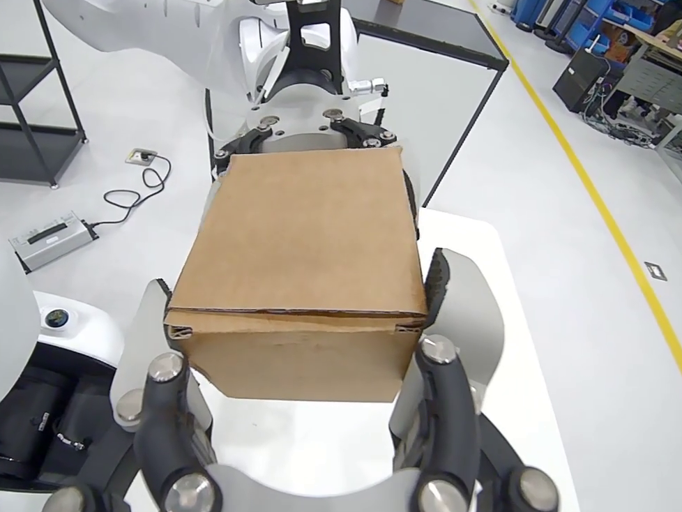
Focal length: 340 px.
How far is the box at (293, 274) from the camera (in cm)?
10.7
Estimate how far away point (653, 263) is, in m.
1.842
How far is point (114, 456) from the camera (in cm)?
7.8
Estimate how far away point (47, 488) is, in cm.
65.6
